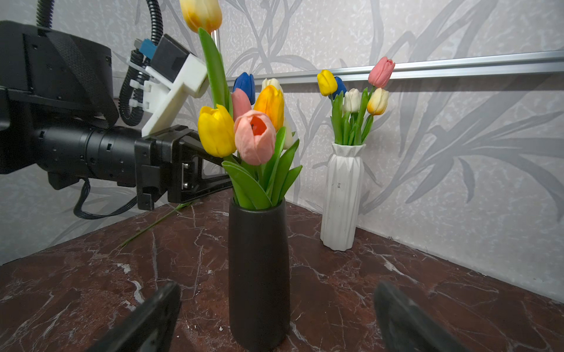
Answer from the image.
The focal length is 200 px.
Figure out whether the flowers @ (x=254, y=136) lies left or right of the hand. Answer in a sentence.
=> To line up with the flowers @ (x=254, y=136), the gripper must shift left.
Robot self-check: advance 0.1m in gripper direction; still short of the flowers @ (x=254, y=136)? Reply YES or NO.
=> NO
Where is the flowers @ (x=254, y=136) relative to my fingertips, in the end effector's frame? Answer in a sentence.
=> In the gripper frame, the offset from the fingertips to the flowers @ (x=254, y=136) is 0.013m to the left, 0.047m up and 0.081m forward.
